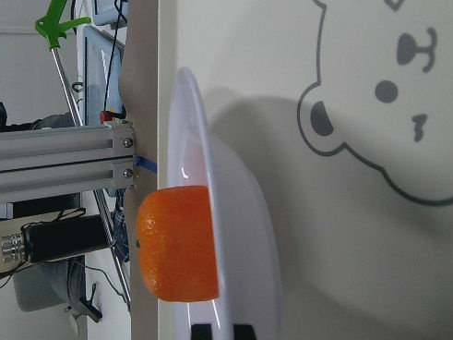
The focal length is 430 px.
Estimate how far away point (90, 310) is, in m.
1.082
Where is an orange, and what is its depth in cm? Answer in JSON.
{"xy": [172, 224], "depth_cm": 19.6}
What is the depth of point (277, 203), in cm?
23.8
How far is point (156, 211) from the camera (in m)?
0.202
